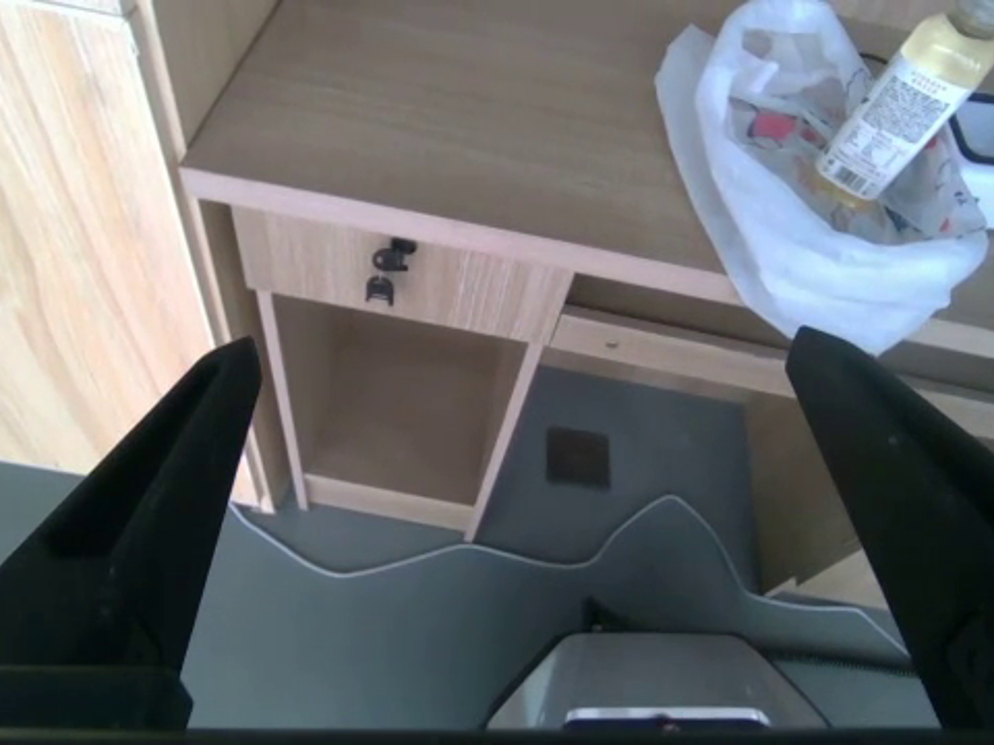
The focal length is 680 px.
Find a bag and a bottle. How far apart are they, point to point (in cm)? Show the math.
Bag: at (852, 272), depth ≈ 46.4 cm
Bottle: at (939, 69), depth ≈ 49.7 cm
Gap in the image plane ≈ 17.9 cm
Depth gap = 49.7 - 46.4 = 3.3 cm
Straight-line distance = sqrt(gap in the image plane^2 + depth gap^2) = sqrt(17.9^2 + 3.3^2) = 18.2 cm
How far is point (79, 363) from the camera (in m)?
0.761
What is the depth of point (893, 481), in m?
0.099
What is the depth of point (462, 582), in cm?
109.3
